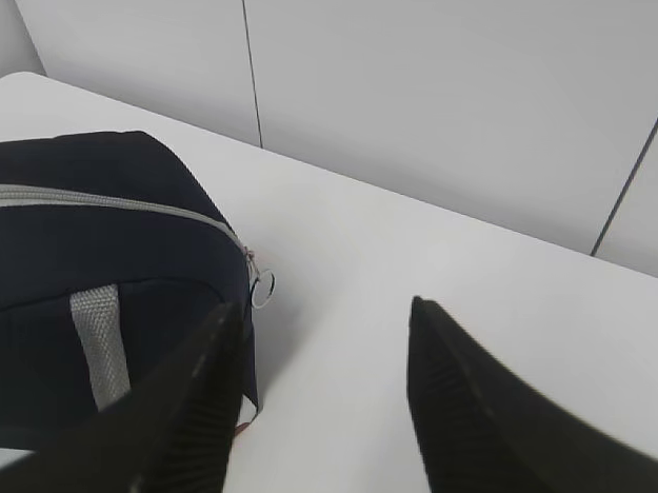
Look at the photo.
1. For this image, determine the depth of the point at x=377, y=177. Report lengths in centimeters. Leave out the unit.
61.0
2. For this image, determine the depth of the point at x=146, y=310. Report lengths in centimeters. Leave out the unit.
24.9
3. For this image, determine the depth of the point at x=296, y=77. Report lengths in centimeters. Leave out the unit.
57.4
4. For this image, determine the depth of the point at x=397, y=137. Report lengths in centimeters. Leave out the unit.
55.3
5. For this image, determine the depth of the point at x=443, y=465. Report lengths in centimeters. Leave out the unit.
9.4
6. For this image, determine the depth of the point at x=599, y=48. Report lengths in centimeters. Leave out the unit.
39.2
